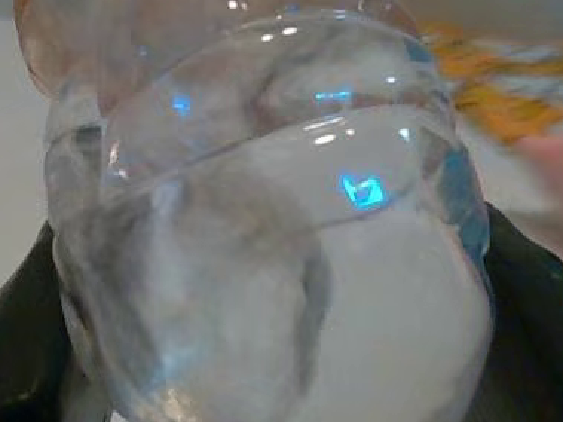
Could you estimate how far pixel (499, 239) is from the camera, in cm? Format: JSON
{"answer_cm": 7.9}
I need the actual distance from pixel (27, 315) to pixel (499, 239), not the on-screen one. Measure in cm. Format: JSON
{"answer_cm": 5.8}
If you measured straight from pixel (51, 300) to pixel (137, 412) with a ruler, what would you get, in cm? Format: JSON
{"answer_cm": 1.6}
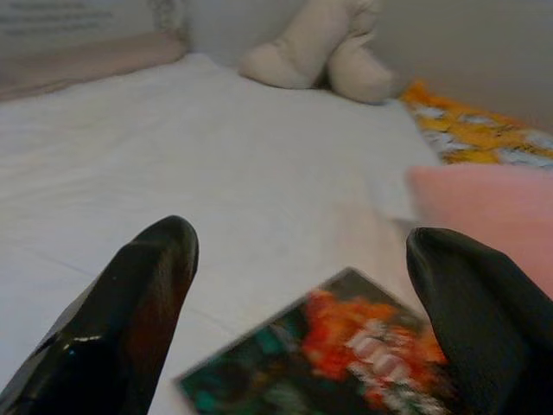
Could you estimate how far pixel (543, 154) is from the camera, in cm? Format: JSON
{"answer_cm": 84.6}
I need the actual distance from pixel (300, 170) to pixel (365, 371), not the on-screen one. Measure in cm. Format: JSON
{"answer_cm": 34.6}
If you measured straight from pixel (498, 214) to pixel (508, 224) with a ruler, what would you get, in cm? Format: JSON
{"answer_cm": 1.7}
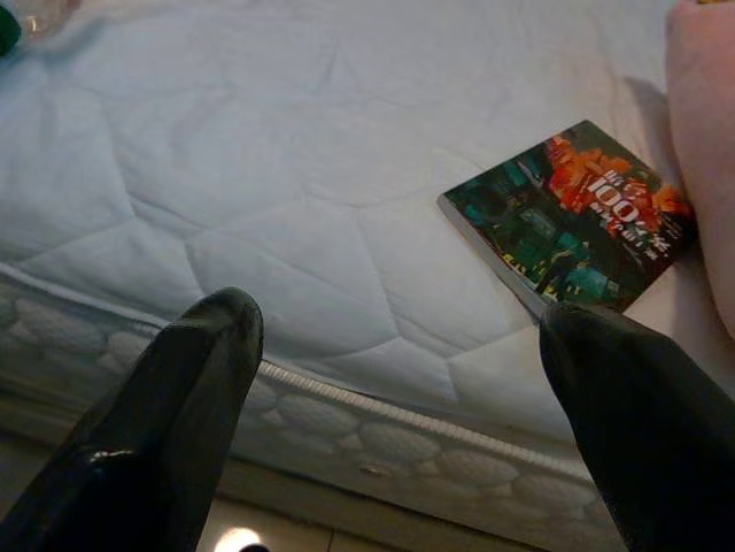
Could you estimate how far pixel (606, 91) is from the camera, in cm? Format: JSON
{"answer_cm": 46.0}
I need the actual distance from pixel (349, 138) to pixel (314, 40), not the on-screen one. Measure in cm. Format: JSON
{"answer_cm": 11.7}
If you measured straight from pixel (286, 193) to pixel (213, 199) with a ruler, what would you get, in cm? Format: JSON
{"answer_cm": 4.7}
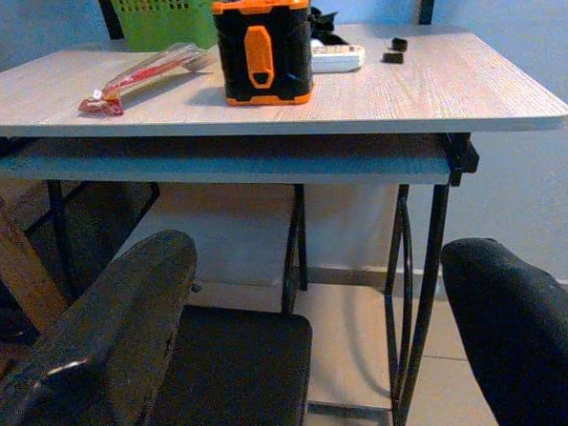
Could you estimate how far pixel (122, 334) is from the camera, in cm? Format: JSON
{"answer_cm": 6.1}
I need the actual distance from pixel (158, 252) to pixel (320, 20), not the on-screen one. Measure in cm. Format: JSON
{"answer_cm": 51.8}
If you measured straight from pixel (282, 17) to pixel (129, 422) with a ruler, what would you get, in cm? Format: JSON
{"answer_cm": 33.0}
